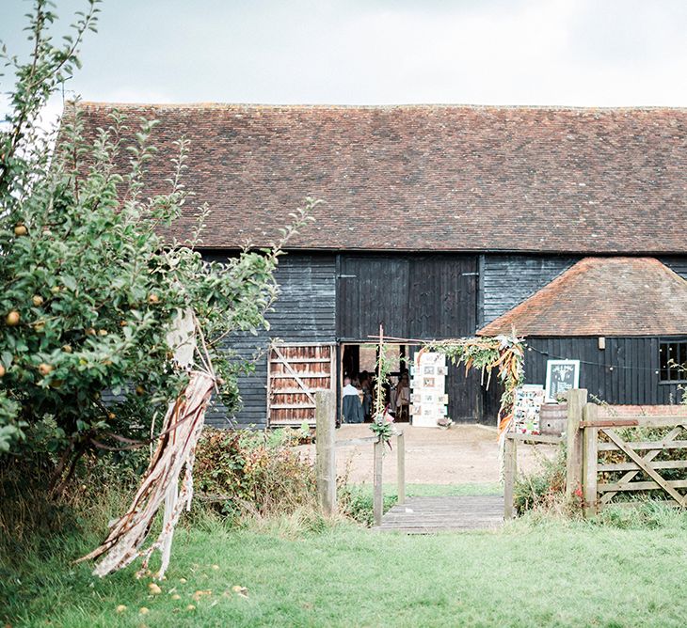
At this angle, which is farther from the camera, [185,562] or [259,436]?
[259,436]

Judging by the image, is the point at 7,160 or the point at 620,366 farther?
the point at 620,366

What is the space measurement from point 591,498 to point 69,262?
6.79 meters

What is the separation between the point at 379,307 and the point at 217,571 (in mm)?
17112

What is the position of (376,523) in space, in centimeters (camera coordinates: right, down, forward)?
(40, 249, 1023)

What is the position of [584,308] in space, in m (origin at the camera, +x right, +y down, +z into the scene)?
(6.36, -0.14, 22.70)

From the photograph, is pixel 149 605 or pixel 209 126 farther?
pixel 209 126

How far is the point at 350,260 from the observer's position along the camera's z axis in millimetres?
24031

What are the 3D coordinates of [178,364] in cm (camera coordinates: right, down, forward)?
(-132, 40, 689)

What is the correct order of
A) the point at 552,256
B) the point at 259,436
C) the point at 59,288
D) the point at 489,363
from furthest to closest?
the point at 552,256, the point at 489,363, the point at 259,436, the point at 59,288

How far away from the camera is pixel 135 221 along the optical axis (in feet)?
23.9

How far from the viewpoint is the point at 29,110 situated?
643 centimetres

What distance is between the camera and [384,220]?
79.7ft

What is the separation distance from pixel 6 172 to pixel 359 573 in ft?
13.9

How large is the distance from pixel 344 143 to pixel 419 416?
352 inches

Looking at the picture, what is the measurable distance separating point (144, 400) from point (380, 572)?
8.12ft

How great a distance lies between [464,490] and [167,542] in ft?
24.6

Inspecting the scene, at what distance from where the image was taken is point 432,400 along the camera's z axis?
2453cm

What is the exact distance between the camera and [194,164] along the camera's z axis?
25969 mm

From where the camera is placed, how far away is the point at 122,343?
5191 millimetres

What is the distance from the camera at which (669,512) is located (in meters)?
9.84

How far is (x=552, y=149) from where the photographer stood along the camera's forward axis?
27.4 metres

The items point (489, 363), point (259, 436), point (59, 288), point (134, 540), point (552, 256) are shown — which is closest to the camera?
point (59, 288)
